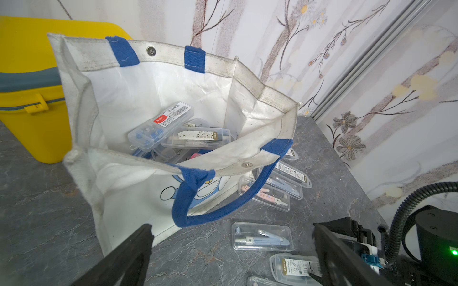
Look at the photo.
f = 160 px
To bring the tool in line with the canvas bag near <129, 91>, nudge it left.
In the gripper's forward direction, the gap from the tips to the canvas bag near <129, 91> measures 0.176 m.
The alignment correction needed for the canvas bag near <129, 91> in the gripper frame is 0.151 m to the left and 0.043 m up.
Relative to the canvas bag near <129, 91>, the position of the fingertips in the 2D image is lower.
